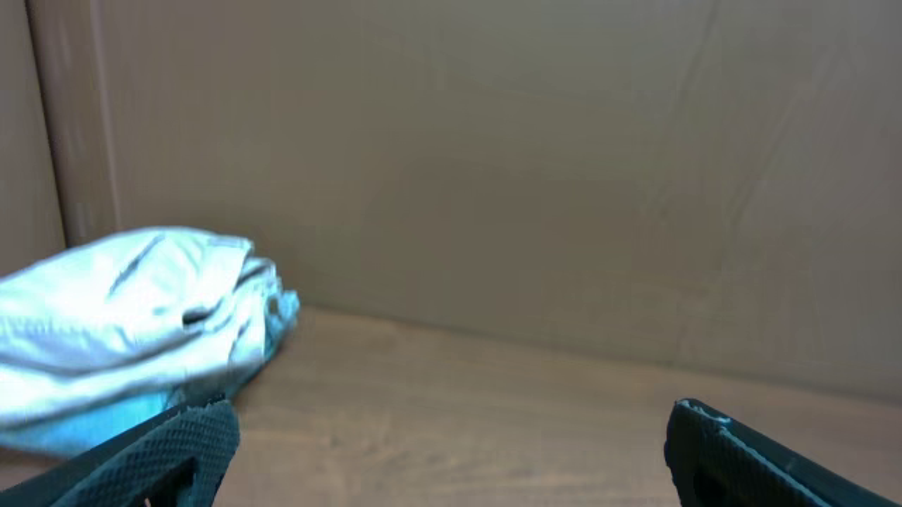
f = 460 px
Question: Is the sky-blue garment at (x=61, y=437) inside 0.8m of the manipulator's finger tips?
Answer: Yes

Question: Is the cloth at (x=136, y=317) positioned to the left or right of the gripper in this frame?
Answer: left

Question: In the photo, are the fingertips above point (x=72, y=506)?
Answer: Yes

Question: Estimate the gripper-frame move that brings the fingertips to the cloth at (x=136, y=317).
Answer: 0.268m left; 0.144m down; 0.249m forward

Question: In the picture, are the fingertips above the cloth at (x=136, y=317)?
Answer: No

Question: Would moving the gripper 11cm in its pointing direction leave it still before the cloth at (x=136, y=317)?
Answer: Yes

